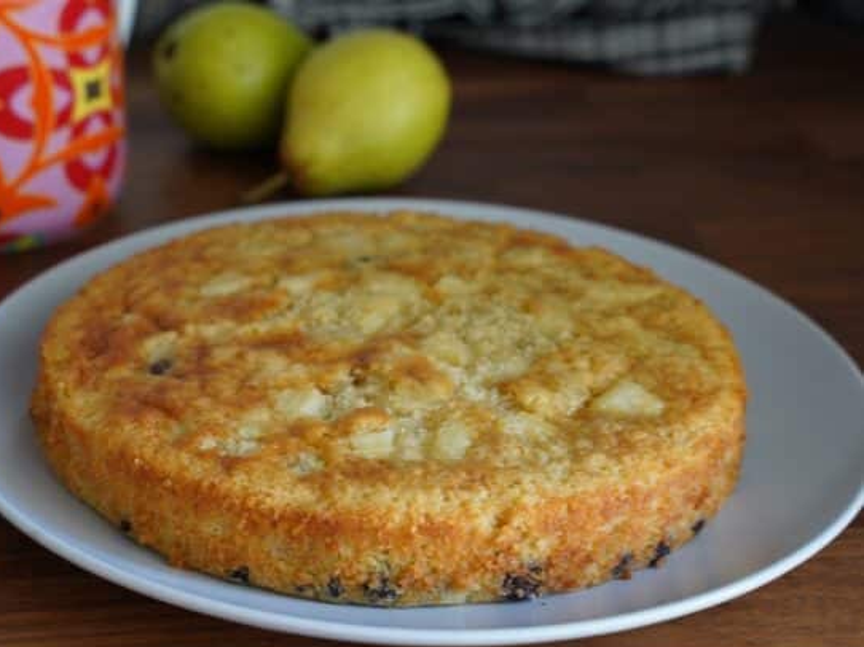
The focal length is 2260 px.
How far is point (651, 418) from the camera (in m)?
0.678
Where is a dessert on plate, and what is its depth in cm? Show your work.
Pixel: (394, 408)
Opposite edges: (35, 389), (743, 427)
Size in the image = √((743 - 35)² + (427 - 389)²) = 709 px
Actual size ≈ 21.4 cm
Distance = focal length × actual size / size in the image = 2260 × 21.4 / 709 = 68.2 cm
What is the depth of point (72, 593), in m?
0.682
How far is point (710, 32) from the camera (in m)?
1.071
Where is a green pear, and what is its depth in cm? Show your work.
Pixel: (364, 113)
Opposite edges: (292, 182), (429, 50)
Size in the image = √((429 - 292)² + (182 - 50)²) = 190 px
Actual size ≈ 7.7 cm
Distance = focal length × actual size / size in the image = 2260 × 7.7 / 190 = 91.6 cm
